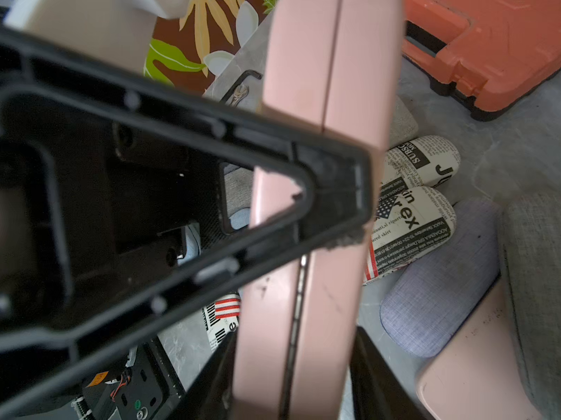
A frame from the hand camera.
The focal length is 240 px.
the spot at x=547, y=127–the spot at x=341, y=358 distance (centimetres): 35.8
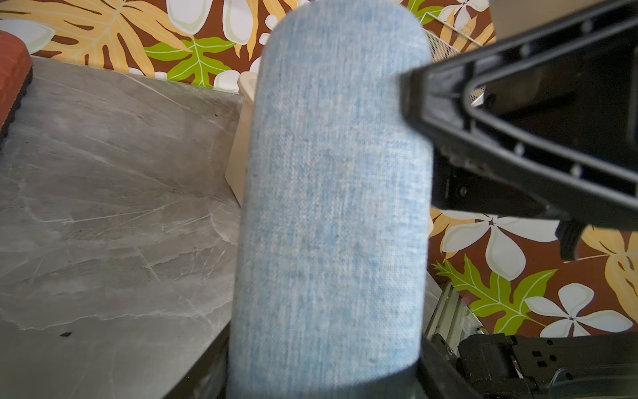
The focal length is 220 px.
the spot at x=133, y=139–the spot at x=99, y=330 distance (centimetres): 26.6
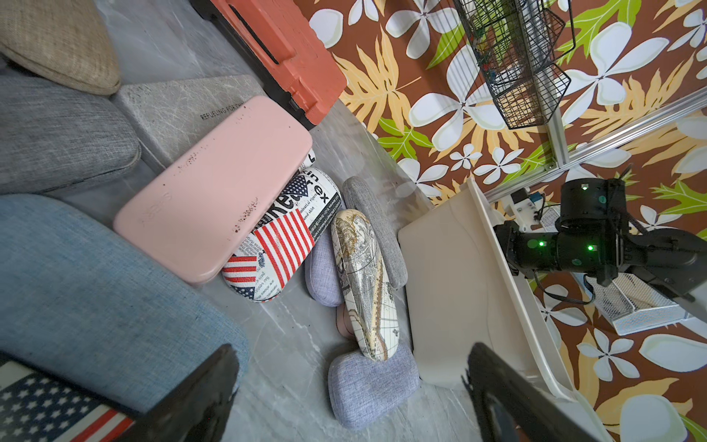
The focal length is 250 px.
the spot at x=469, y=150–the spot at x=249, y=231 distance (centimetres): 74.0
